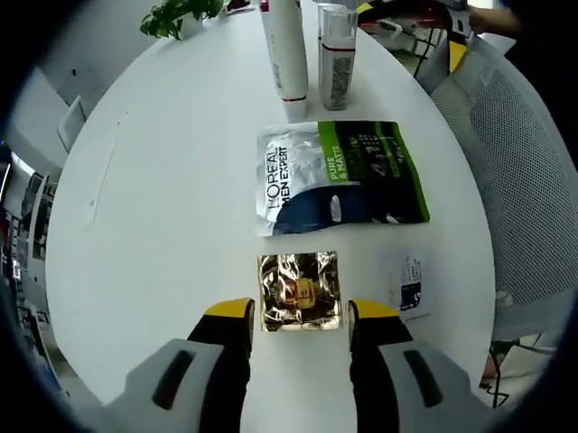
i need the depth for pixel (x=152, y=110)
Give it in cm.
Answer:
About 24.7 cm
i need the depth for pixel (x=455, y=244)
Give it in cm.
Answer:
About 14.0 cm
What is the distance between the camera and the flat gold sachet seen at (x=299, y=290) in cm?
Answer:
About 14.4 cm
How far off is pixel (x=220, y=235) from pixel (x=439, y=322) in cm?
Answer:
About 22.5 cm
